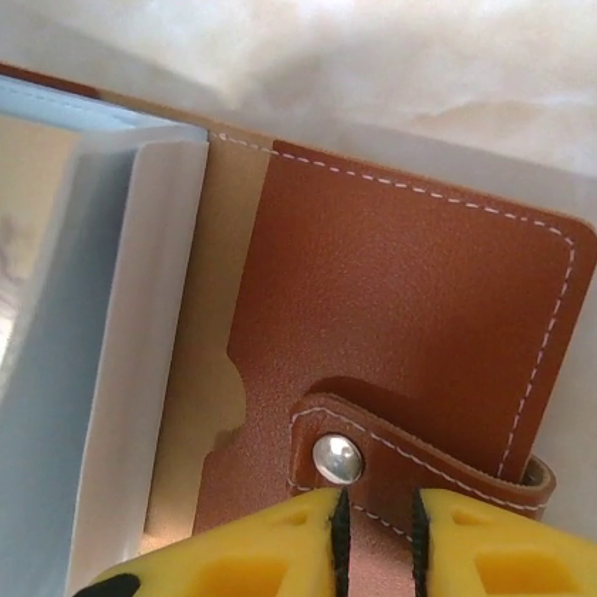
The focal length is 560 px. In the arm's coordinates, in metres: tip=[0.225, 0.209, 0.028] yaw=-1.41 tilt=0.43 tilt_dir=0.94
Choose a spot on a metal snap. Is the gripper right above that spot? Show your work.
Metal snap: at (337, 455)
Where the gripper would land: (383, 513)
Gap right in the image ≈ -0.008 m
Gap up in the image ≈ 0.009 m
Image right, in the arm's axes = (cos(yaw), sin(yaw)) = (cos(-1.41), sin(-1.41)) = (0.160, -0.987)
Image up, in the arm's axes = (-sin(yaw), cos(yaw)) = (0.987, 0.160)
Move = gap right · image right + gap up · image up = -0.008 · (0.160, -0.987) + 0.009 · (0.987, 0.160) = (0.008, 0.009) m
New position = tip + move = (0.225, 0.209) + (0.008, 0.009) = (0.233, 0.218) m
Distance to move = √(0.008² + 0.009²) = 0.012 m
Lined up (within 0.02 m)? 0.012 < 0.02, so yes
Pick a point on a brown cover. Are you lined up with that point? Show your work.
Brown cover: at (407, 314)
Where the gripper would land: (383, 513)
Gap right in the image ≈ 0.002 m
Gap up in the image ≈ 0.033 m
Image right, in the arm's axes = (cos(yaw), sin(yaw)) = (cos(-1.41), sin(-1.41)) = (0.160, -0.987)
Image up, in the arm's axes = (-sin(yaw), cos(yaw)) = (0.987, 0.160)
Move = gap right · image right + gap up · image up = 0.002 · (0.160, -0.987) + 0.033 · (0.987, 0.160) = (0.033, 0.003) m
New position = tip + move = (0.225, 0.209) + (0.033, 0.003) = (0.258, 0.212) m
Distance to move = √(0.033² + 0.003²) = 0.033 m
Lined up (within 0.02 m)? 0.033 ≥ 0.02, so no
